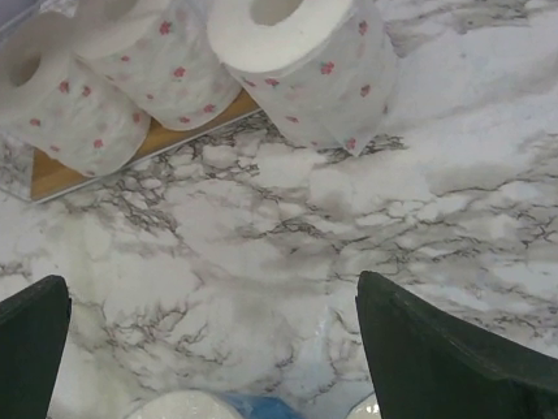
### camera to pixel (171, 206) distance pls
469 mm from the camera.

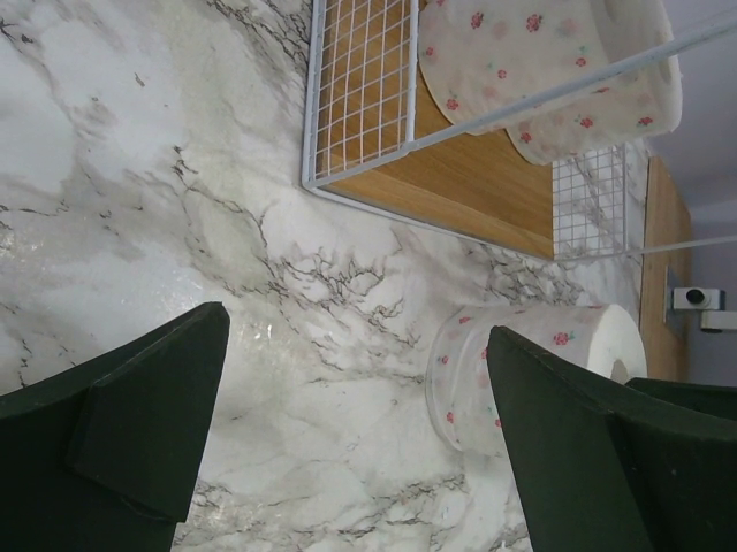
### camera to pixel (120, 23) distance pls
199 mm from the camera.

